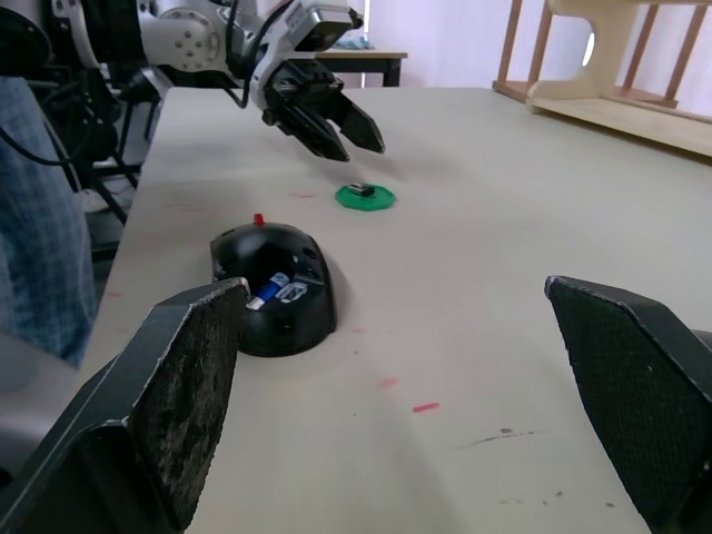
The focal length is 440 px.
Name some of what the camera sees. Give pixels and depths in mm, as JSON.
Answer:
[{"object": "blue battery", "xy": [269, 290], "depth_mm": 207}]

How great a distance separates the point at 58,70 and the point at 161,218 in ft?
0.592

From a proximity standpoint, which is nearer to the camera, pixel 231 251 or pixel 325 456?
pixel 325 456

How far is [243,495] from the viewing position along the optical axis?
0.440 ft

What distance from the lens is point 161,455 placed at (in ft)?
0.199

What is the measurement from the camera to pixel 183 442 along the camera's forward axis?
2.61 inches

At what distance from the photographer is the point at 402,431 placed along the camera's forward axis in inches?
6.30

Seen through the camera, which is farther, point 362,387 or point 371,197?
point 371,197

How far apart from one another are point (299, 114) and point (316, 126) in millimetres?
18

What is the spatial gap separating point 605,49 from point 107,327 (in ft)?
2.521

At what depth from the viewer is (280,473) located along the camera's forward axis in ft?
0.466

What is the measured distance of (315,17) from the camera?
0.322 metres

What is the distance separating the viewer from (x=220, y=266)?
215 mm

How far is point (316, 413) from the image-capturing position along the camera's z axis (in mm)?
165

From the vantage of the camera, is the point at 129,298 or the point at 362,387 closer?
the point at 362,387

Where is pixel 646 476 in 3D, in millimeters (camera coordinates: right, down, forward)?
(46, 34, 68)

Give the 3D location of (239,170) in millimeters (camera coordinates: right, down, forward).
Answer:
(-107, -83, 392)

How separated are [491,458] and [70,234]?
90.7cm
